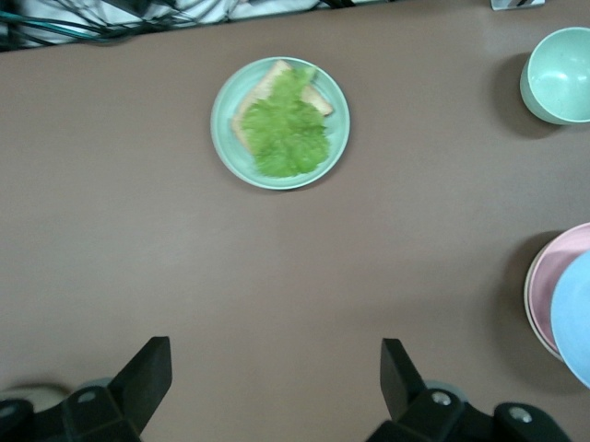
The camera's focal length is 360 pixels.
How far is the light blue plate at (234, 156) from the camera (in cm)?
52.2
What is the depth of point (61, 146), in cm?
53.9
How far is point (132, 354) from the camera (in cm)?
51.9
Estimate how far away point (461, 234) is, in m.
0.519
